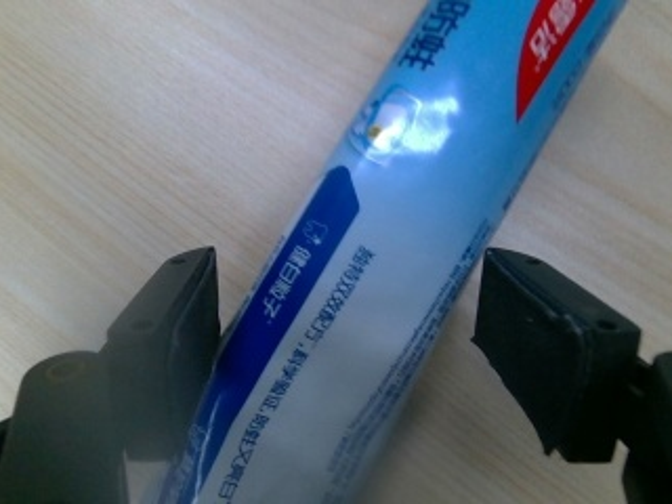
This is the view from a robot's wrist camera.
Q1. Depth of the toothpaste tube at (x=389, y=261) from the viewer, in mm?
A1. 95 mm

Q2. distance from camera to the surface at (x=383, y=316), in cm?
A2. 9.7 cm

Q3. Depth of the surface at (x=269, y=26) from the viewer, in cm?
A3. 12.5 cm

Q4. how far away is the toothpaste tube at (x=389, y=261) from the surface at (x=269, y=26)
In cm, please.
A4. 7.7 cm

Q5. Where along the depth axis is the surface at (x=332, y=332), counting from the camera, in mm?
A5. 94 mm

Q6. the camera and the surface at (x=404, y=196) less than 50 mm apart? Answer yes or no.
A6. no

